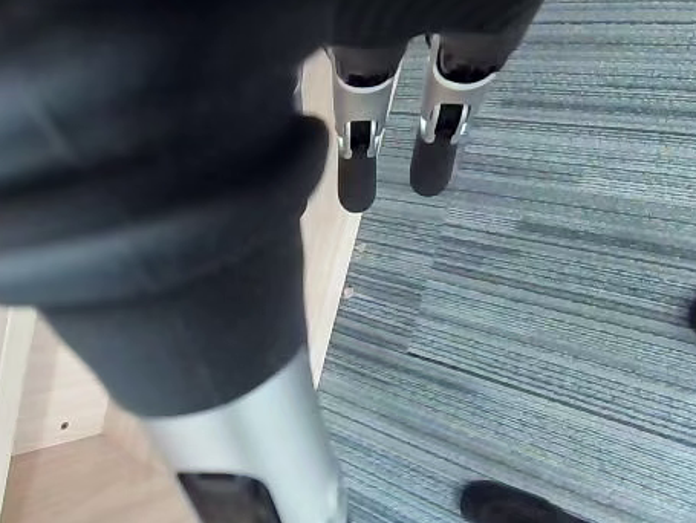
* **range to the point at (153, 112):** 43 mm
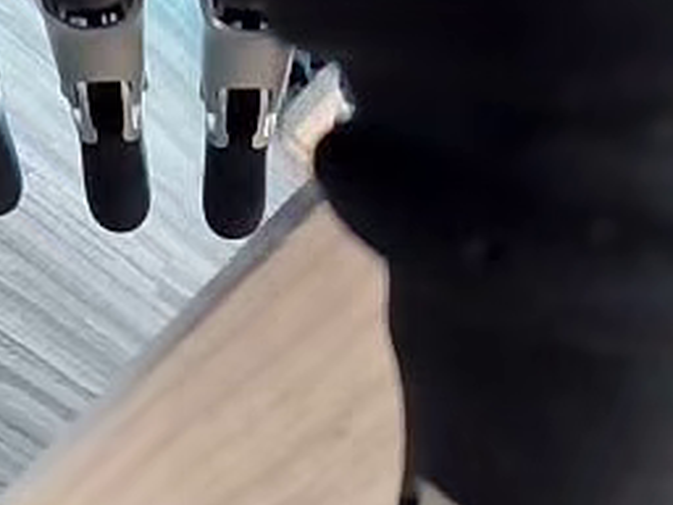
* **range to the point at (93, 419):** 126 mm
